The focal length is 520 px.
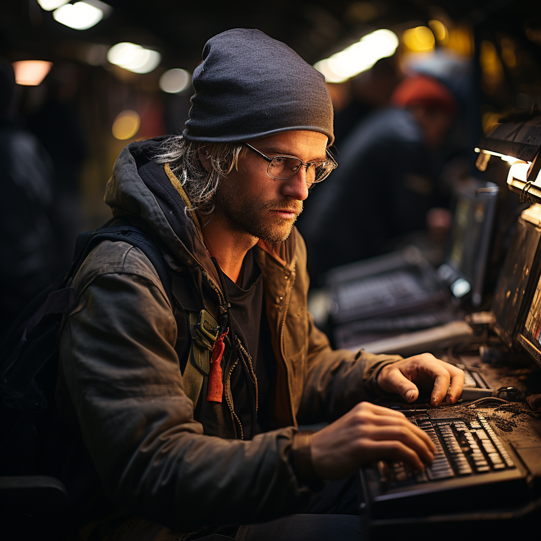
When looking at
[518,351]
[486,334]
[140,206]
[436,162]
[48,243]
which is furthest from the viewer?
[436,162]

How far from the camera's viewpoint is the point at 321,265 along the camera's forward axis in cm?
412

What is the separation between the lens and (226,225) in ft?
5.23

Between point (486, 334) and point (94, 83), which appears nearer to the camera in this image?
point (486, 334)

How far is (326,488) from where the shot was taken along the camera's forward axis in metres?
1.68

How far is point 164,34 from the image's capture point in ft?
32.3

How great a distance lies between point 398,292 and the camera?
2674mm

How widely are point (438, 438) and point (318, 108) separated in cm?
94

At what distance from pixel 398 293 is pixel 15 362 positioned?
187cm

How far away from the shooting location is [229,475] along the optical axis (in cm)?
106

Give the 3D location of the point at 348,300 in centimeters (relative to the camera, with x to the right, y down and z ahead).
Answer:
(42, 16, 281)

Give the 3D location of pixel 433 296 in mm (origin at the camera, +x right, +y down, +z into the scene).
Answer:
(779, 123, 2496)

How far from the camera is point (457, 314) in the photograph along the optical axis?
7.63 feet

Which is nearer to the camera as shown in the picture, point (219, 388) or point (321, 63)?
point (219, 388)

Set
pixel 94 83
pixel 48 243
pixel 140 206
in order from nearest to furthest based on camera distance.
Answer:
pixel 140 206, pixel 48 243, pixel 94 83

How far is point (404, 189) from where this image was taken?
3650 millimetres

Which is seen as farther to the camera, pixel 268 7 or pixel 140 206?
pixel 268 7

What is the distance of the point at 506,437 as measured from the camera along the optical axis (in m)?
1.22

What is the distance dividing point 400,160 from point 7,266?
2.66 metres

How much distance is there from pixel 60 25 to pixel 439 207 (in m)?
4.46

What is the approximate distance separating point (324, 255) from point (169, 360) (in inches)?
118

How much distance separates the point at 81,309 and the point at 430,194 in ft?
9.98

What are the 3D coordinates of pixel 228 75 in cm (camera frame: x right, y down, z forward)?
(-12, -54, 145)
